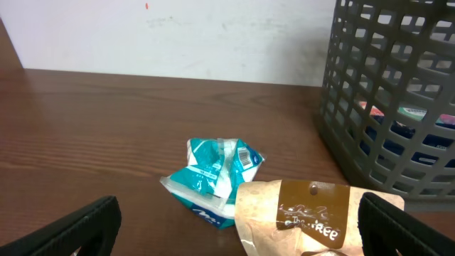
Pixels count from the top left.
Which way should the end effector shift to line up with the brown packet, left or right? Answer: It's right for the brown packet.
The brown packet: how far in front of the fingers, along the direction the hand points? (in metres) Answer: Looks like 0.097 m.
Which vertical way does the arm shift, in its camera's picture, to aim straight at the brown packet? Answer: It has to go down to point at the brown packet.
